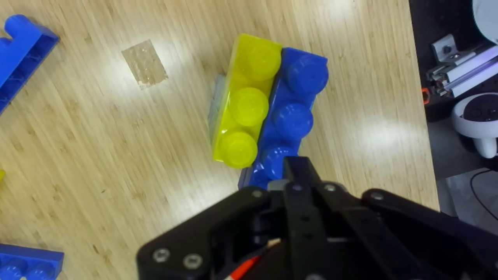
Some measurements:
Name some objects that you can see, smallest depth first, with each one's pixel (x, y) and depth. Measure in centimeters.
- blue toy block: [301, 75]; 18.6 cm
- yellow toy block: [255, 62]; 18.8 cm
- blue toy block: [30, 43]; 29.9 cm
- brown tape piece: [143, 61]; 34.8 cm
- white VR controller: [484, 134]; 46.5 cm

